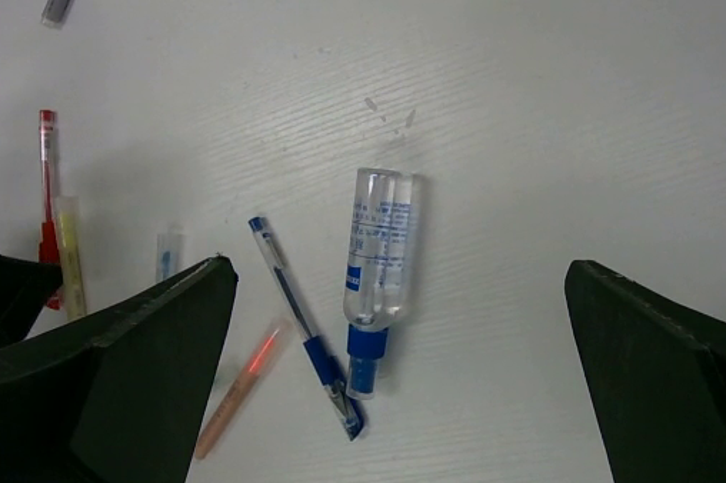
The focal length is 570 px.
Carrying the blue cap located at (366, 343) to the orange pen located at (237, 396) means a horizontal move to the left in the frame.
Shifting the orange pen located at (237, 396) onto where the blue pen located at (319, 356) is means going, along the camera's axes, 5.6 cm to the right, 3.3 cm up and 2.2 cm back.
